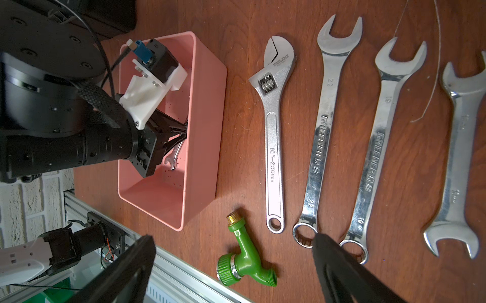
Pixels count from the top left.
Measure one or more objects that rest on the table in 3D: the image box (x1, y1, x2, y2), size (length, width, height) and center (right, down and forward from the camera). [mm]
green hose nozzle: [217, 211, 277, 287], [105, 72, 35], [-6, 144, 257] mm

